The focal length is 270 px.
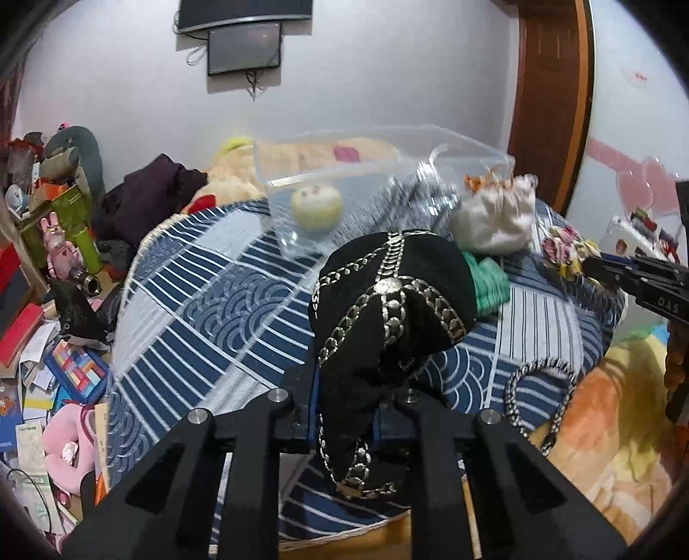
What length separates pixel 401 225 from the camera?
17.5 centimetres

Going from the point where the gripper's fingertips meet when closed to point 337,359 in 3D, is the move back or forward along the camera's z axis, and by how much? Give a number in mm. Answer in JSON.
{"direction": "back", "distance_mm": 42}

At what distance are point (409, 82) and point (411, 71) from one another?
85mm

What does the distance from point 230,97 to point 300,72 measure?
0.42m

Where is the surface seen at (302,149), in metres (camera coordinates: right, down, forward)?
(-0.055, -0.165, 0.307)

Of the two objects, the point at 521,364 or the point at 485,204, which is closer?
the point at 521,364

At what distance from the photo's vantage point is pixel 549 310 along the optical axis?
16.4cm

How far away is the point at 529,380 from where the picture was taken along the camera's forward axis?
12.4 centimetres

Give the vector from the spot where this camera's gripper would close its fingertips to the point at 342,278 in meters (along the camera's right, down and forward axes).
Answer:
(-0.001, -0.035, -0.025)

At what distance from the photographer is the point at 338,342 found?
3.58 inches

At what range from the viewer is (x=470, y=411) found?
4.72 inches

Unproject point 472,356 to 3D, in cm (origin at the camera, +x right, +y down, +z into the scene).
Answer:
(7.9, 4.8, 14.6)

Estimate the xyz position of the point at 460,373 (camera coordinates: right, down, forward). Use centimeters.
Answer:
(6.9, 5.6, 13.9)

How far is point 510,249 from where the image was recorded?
0.19m

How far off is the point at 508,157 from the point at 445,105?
71.59 inches

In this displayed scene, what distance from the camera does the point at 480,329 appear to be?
160 mm

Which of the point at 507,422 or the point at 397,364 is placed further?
the point at 397,364

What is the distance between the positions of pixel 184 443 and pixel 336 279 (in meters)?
0.08

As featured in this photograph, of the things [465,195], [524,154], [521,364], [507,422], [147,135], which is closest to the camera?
[507,422]

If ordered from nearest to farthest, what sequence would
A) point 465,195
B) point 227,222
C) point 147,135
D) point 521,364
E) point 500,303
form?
point 521,364 → point 500,303 → point 465,195 → point 227,222 → point 147,135

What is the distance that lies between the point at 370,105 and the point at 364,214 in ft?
5.30

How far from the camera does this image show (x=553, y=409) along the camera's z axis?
0.350ft

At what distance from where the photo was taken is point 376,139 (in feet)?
1.08

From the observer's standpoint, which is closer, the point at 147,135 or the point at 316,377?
the point at 316,377

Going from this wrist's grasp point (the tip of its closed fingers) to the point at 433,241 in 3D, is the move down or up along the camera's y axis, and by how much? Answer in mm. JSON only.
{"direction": "up", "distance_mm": 50}

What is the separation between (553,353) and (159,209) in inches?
28.81

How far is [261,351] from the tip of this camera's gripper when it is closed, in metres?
0.06
